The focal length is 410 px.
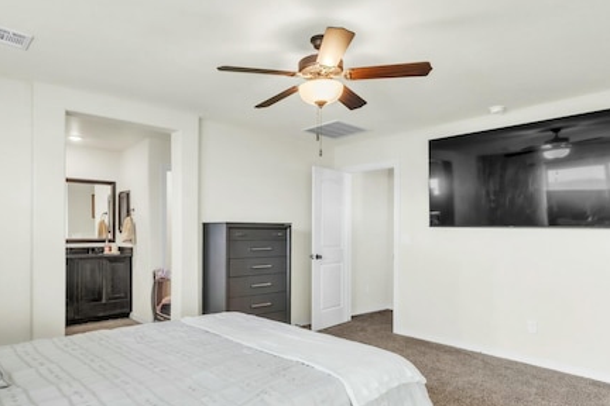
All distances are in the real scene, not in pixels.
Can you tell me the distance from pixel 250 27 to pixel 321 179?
9.86ft

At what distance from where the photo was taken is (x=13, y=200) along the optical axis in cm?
307

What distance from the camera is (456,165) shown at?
4.49 metres

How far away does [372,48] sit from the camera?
2.72 metres

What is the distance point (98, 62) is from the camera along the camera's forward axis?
288 centimetres

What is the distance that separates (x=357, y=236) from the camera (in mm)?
6288

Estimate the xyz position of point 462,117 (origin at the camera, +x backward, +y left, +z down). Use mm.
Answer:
(-4406, -1585, -849)

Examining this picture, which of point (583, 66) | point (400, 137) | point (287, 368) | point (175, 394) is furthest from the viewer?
point (400, 137)

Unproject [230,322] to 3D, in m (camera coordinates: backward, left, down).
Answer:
(-2.62, 0.49, 0.79)

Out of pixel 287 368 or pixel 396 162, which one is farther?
pixel 396 162

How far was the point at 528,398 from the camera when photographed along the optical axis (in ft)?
10.1

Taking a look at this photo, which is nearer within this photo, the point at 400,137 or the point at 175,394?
the point at 175,394

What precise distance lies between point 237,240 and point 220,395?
2.57 metres

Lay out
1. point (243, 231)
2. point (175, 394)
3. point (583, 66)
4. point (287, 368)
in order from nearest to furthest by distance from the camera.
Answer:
point (175, 394) < point (287, 368) < point (583, 66) < point (243, 231)

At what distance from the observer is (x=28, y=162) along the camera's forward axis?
3155 millimetres

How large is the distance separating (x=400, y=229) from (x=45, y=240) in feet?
12.2

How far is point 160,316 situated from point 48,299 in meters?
1.88

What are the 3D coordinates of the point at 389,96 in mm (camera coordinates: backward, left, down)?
(-3711, -711, -904)

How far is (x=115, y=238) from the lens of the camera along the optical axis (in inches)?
230

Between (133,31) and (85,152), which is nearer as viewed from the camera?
(133,31)

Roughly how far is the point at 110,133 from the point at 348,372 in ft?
14.5

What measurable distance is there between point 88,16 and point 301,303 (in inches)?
154

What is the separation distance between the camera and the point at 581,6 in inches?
91.9
